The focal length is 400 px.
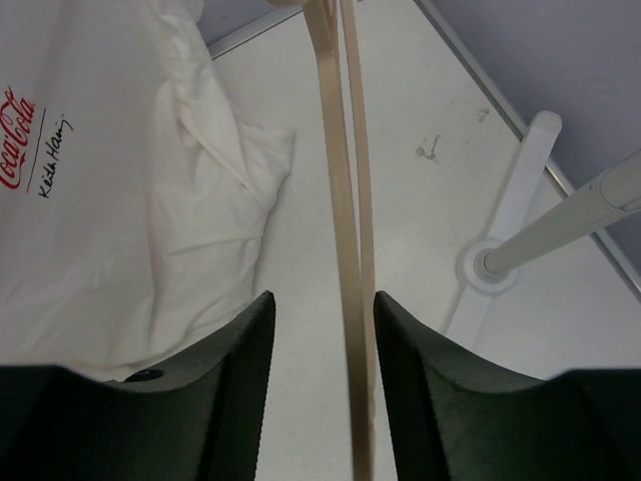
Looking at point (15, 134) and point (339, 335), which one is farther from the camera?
point (339, 335)

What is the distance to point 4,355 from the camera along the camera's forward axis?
0.908ft

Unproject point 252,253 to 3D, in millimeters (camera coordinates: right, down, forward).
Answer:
(-82, 7, 431)

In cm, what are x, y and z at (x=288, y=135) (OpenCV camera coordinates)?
(-4.8, -13.4, 47.5)

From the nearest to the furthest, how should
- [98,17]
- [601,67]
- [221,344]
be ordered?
[221,344], [98,17], [601,67]

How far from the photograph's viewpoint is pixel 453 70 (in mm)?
485

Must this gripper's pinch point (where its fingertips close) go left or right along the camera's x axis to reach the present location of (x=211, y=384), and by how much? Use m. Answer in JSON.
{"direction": "left", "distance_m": 0.021}

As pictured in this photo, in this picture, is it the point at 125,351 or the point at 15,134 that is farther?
the point at 125,351

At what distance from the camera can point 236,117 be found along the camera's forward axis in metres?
0.441

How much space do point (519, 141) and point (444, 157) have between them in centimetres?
9.0

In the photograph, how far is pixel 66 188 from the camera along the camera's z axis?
1.023ft

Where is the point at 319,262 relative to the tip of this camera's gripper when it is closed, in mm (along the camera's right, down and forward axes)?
(-8, -1, 299)

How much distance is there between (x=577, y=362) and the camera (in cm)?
39.8

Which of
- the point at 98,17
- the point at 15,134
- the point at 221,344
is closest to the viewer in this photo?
the point at 221,344

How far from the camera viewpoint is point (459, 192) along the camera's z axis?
1.476 feet

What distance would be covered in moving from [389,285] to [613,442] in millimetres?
406

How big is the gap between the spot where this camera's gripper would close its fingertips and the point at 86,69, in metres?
0.294

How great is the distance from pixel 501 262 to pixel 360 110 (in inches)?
9.82

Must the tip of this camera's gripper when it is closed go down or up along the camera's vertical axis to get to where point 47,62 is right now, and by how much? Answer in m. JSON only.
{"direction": "up", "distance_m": 0.148}

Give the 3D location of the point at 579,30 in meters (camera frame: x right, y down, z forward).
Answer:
(0.239, -0.205, 0.370)

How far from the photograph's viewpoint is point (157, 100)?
0.405m

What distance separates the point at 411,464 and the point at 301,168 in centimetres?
41.3

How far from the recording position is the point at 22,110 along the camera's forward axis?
262 mm

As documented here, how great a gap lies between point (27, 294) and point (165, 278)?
0.468ft

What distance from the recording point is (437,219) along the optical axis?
446 mm

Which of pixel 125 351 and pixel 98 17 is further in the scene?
pixel 125 351

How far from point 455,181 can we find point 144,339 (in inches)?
15.18
